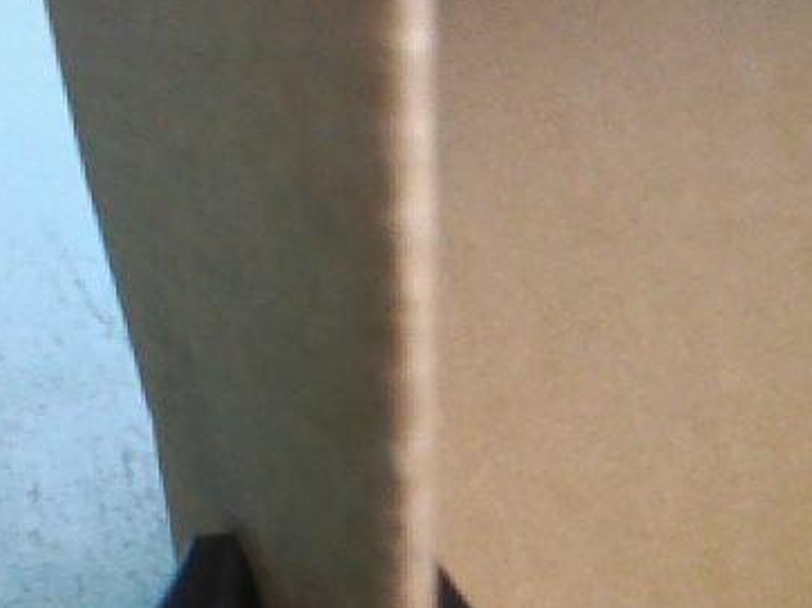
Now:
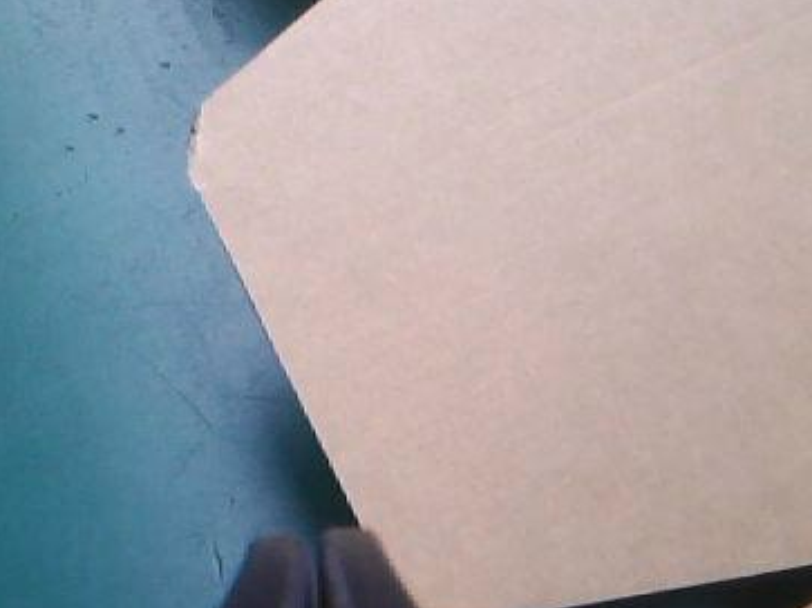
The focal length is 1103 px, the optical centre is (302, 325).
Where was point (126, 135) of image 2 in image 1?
out of view
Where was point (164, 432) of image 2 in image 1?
out of view
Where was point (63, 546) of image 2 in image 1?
out of view
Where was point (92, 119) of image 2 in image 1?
out of view
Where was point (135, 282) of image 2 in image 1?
out of view
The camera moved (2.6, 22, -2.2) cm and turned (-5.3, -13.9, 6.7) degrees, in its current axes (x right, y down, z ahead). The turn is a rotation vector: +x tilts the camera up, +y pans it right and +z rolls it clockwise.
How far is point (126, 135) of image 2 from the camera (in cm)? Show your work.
Same point in image 1: out of view, so can't triangulate
Depth ≈ 34.7 cm
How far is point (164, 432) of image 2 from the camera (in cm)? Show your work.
Same point in image 1: out of view, so can't triangulate
Depth ≈ 30.2 cm
